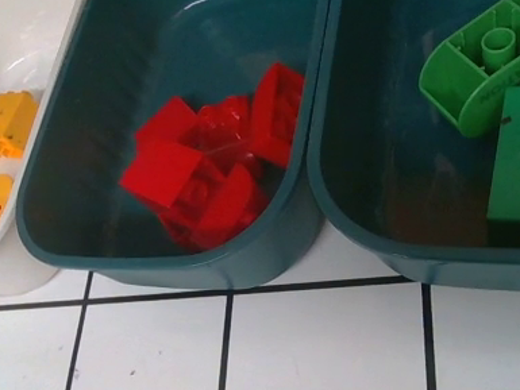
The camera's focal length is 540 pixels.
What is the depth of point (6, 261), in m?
0.30
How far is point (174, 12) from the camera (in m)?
0.38
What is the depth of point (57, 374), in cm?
31.6
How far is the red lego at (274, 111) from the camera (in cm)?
29.2
